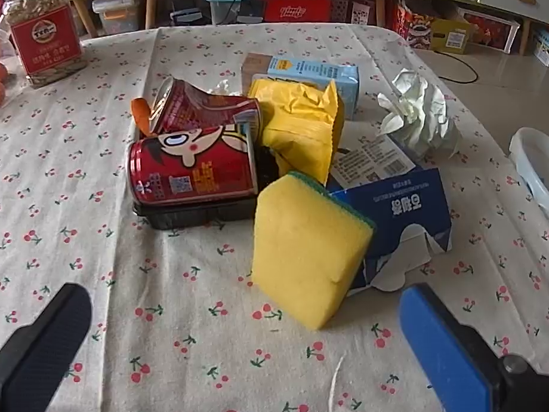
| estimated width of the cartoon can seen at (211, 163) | 4.8cm |
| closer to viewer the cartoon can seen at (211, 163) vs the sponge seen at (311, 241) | the sponge |
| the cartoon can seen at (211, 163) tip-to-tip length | 8.3cm |
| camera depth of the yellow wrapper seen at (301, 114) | 26.9cm |
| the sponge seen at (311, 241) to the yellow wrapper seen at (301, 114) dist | 12.3cm |
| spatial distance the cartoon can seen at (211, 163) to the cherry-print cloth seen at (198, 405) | 15.1cm |
